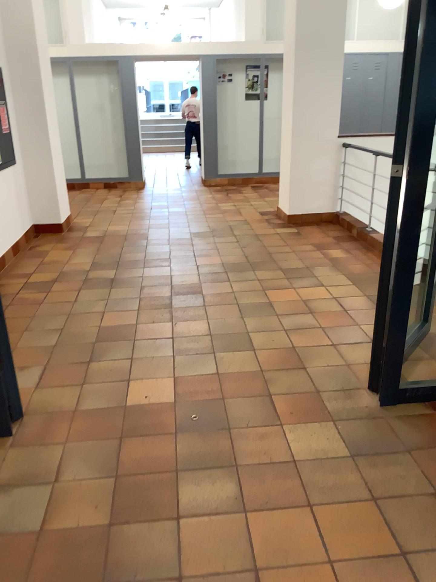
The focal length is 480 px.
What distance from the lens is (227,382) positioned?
105 inches

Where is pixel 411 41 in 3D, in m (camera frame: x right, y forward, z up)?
(0.79, 1.97, 0.99)

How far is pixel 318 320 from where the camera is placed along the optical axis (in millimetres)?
3383

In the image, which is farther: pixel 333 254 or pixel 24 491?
pixel 333 254

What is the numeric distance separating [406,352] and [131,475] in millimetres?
1402

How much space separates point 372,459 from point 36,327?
2373 mm

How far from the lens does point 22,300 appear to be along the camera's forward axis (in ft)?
12.7

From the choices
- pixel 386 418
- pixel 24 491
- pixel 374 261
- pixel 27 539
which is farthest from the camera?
pixel 374 261

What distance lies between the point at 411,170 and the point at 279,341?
4.66ft

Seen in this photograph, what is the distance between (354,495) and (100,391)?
4.57 ft

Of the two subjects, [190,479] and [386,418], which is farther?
[386,418]

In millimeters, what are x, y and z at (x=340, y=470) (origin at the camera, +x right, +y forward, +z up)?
(515, 2016, -775)

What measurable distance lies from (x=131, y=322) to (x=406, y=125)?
2.17m

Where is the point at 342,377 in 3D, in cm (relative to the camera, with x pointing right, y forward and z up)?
(70, 269, -52)

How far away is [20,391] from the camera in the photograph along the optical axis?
251 centimetres

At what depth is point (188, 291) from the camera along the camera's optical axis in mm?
3951

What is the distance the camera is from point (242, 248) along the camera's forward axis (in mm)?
4988

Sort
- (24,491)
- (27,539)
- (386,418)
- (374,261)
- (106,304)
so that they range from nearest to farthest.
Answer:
(27,539), (24,491), (386,418), (106,304), (374,261)

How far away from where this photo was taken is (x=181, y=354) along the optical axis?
9.73 feet

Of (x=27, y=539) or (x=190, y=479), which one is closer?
(x=27, y=539)

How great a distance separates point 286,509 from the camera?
183 cm

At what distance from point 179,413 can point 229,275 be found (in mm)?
2035

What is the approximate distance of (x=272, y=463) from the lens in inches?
81.3
